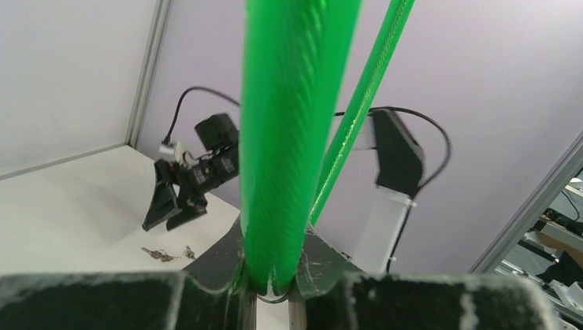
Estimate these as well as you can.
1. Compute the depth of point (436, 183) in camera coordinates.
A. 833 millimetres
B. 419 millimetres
A
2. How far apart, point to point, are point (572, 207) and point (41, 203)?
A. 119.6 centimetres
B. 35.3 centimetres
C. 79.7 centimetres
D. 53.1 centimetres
A
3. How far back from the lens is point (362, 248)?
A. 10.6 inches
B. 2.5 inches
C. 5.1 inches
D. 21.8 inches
D
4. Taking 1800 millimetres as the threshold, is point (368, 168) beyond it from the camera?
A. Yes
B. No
B
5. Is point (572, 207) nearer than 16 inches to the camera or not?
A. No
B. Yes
A
